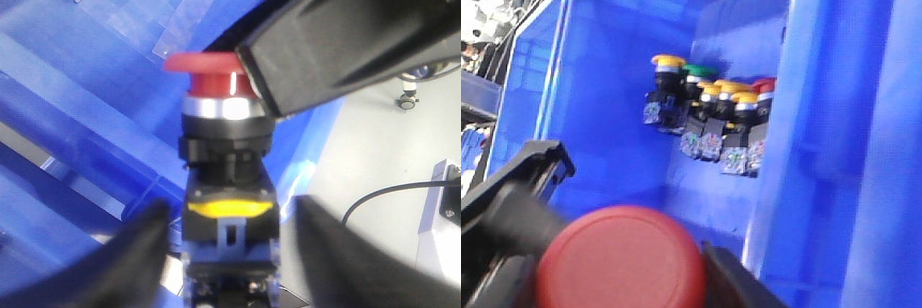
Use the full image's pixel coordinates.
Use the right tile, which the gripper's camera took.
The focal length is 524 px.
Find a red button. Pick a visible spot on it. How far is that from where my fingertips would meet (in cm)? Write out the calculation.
Where the fingertips would meet: pixel (619, 291), depth ≈ 11.7 cm
Red button: pixel (622, 284), depth ≈ 10.2 cm
Ahead = object depth − fingertip depth = 10.2 − 11.7 = -1.5 cm
Right of the fingertips ≈ 0.0 cm
Down from the fingertips ≈ -0.5 cm
Straight-line distance = √(ahead² + right² + down²) = √((-1.5)² + 0.0² + (-0.5)²) = 1.6 cm
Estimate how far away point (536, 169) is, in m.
0.21
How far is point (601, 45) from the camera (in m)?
0.60
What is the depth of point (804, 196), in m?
0.20
